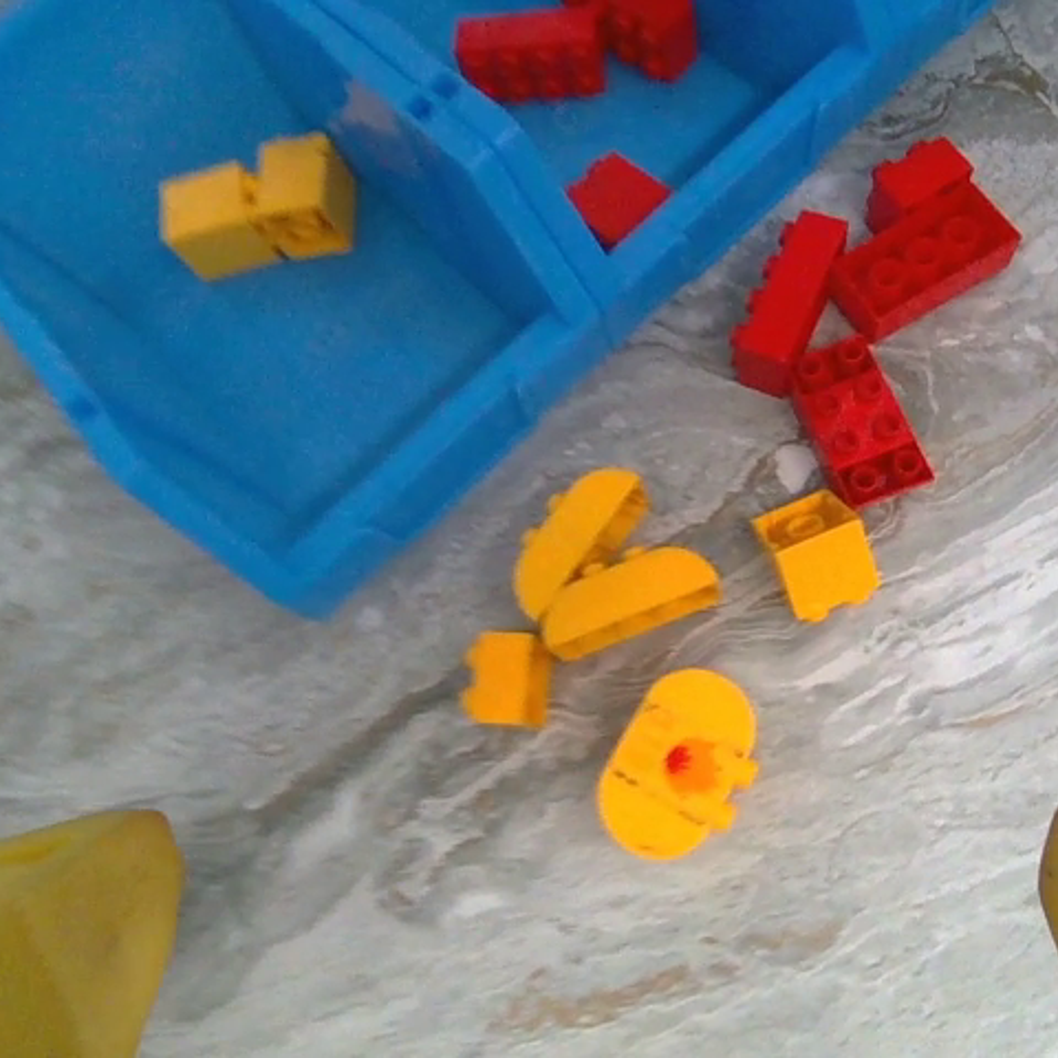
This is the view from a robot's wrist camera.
If you extend the line from the small block at x=510, y=677 through the cube at x=818, y=554 beyond the cube at x=818, y=554, does it keep heading right or left horizontally? Format: JSON
Answer:
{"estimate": "right"}
Would the claim 'the cube at x=818, y=554 sits to the left of the loose orange legos from the camera's view' be a mistake? Format: JSON
Answer:
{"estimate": "yes"}
